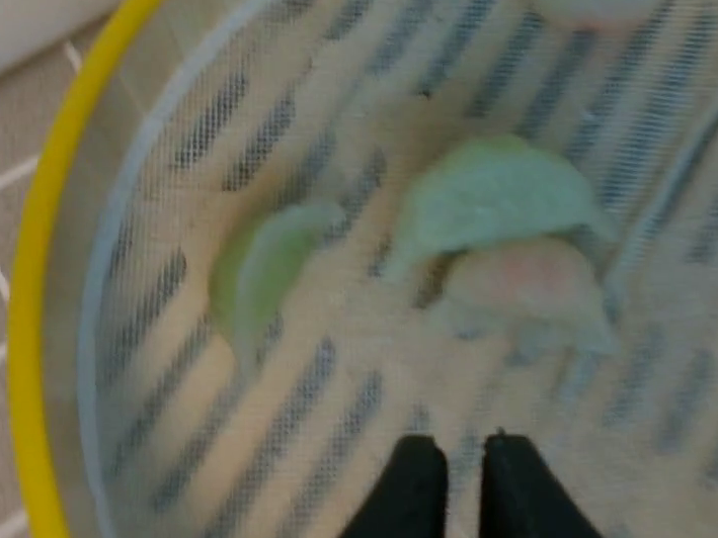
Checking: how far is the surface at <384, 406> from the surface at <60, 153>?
Roughly 9.2 cm in a straight line.
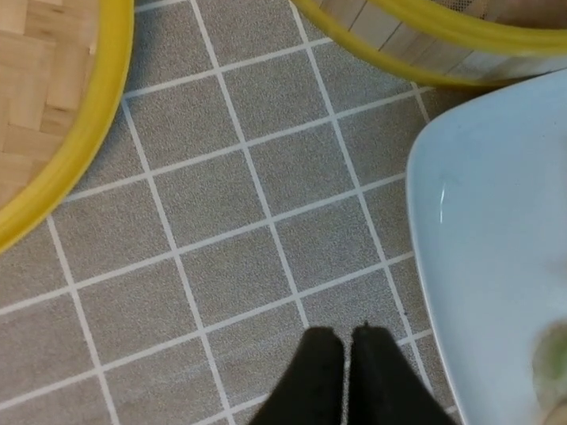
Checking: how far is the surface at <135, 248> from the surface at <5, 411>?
Roughly 8.9 cm in a straight line.
